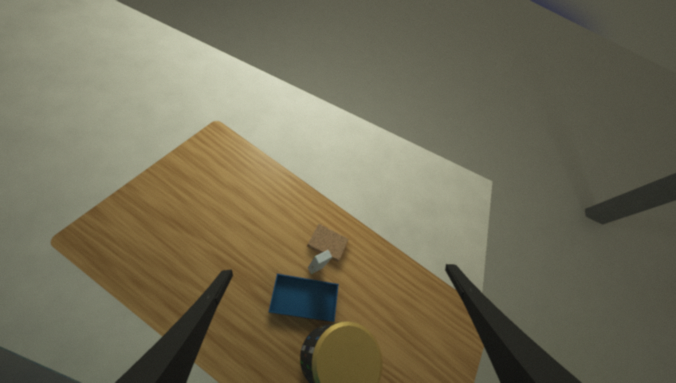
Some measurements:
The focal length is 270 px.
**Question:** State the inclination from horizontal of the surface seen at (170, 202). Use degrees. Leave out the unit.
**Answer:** 0

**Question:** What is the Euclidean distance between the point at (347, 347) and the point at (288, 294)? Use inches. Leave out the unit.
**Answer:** 5

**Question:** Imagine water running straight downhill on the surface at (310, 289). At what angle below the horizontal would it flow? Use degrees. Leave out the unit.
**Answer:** 0

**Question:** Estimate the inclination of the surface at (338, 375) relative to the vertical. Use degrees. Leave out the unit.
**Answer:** 90

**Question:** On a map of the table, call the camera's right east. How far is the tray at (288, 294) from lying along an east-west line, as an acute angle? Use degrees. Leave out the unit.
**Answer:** 7

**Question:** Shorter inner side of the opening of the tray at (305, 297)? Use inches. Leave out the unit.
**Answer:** 2

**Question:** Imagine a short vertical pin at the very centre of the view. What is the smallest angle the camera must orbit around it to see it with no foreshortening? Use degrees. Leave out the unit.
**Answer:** 59

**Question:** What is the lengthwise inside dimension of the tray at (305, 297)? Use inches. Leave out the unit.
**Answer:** 3

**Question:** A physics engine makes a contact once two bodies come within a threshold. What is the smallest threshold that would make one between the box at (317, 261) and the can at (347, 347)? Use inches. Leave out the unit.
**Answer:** 3

